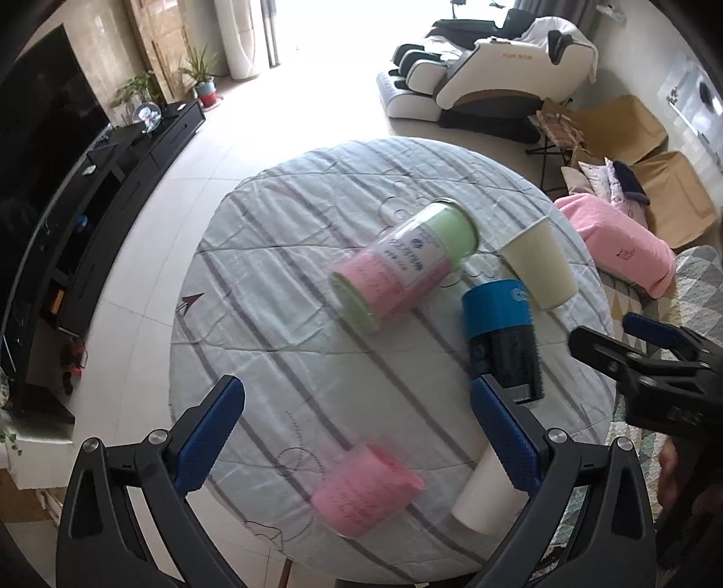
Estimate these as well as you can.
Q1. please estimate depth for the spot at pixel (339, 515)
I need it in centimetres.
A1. Around 15.0 cm.

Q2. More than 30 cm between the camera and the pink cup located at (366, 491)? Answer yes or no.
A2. No.

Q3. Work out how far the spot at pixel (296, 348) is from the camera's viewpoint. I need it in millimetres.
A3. Around 242 mm.

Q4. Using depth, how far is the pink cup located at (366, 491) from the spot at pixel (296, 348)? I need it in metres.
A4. Around 0.136 m.

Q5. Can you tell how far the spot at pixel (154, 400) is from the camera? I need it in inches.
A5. Around 32.4 in.

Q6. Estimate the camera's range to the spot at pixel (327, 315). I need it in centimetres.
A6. Around 25.5 cm.

